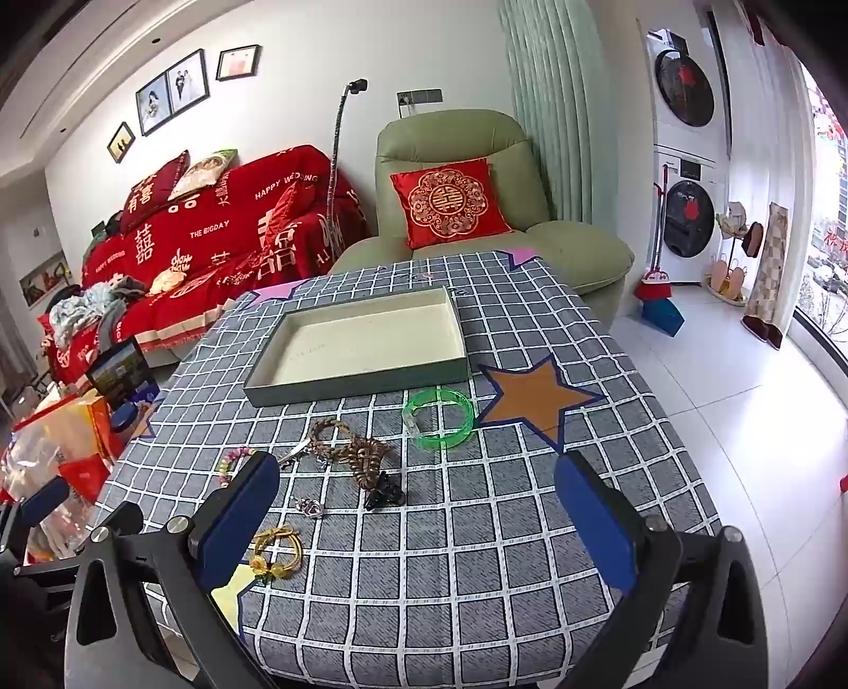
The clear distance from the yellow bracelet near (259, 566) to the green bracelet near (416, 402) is 15.1 cm.
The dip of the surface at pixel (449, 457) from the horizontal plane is 0°.
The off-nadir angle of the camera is 56°.
